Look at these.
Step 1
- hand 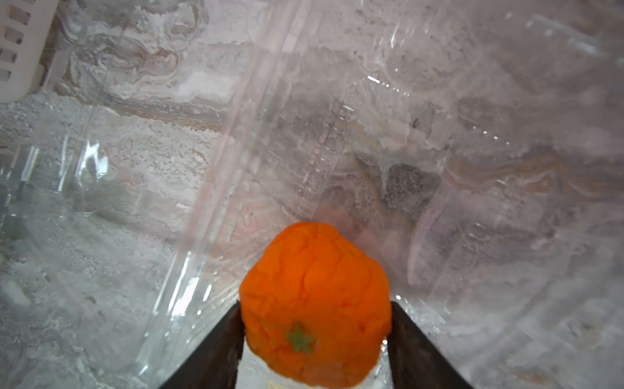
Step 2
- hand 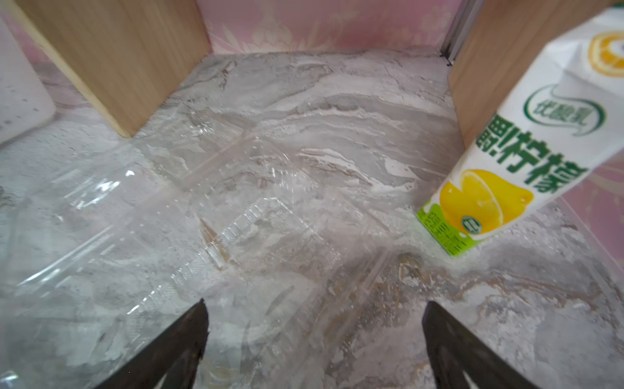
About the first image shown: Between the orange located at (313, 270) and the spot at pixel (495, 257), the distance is 0.102 metres.
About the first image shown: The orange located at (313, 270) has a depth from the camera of 0.078 metres.
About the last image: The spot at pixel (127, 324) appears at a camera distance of 0.152 metres.
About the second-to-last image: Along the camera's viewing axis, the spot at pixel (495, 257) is 0.114 metres out.
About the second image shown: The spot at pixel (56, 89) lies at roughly 0.296 metres from the camera.
